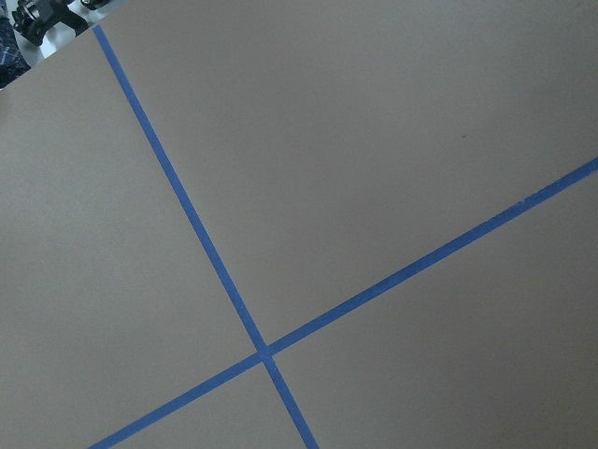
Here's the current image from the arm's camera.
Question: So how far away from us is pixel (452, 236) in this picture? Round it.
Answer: Pixel (452, 236) sits about 38 centimetres away.

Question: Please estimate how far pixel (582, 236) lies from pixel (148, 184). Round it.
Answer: About 40 centimetres apart.

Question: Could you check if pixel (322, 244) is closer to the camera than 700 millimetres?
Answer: Yep.

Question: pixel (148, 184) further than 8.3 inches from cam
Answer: Yep.

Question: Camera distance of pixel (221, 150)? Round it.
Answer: I'd estimate 43 centimetres.

